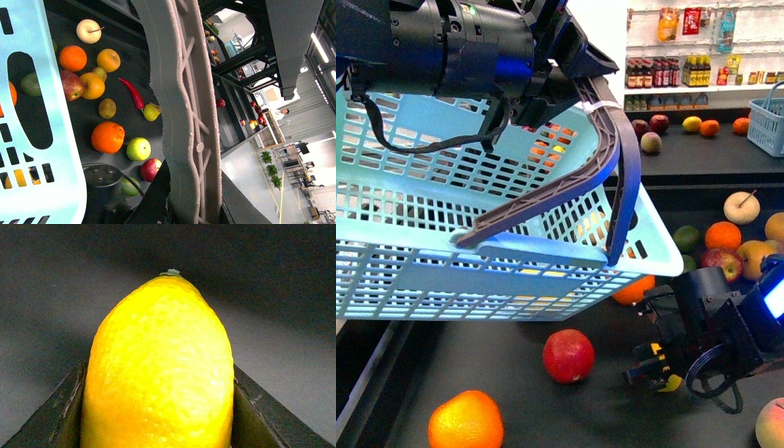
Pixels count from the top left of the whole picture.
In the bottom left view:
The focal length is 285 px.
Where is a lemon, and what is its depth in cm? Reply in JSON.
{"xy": [157, 376], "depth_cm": 7.2}
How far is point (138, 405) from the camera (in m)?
0.071
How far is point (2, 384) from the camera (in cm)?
15.0
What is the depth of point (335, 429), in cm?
15.0
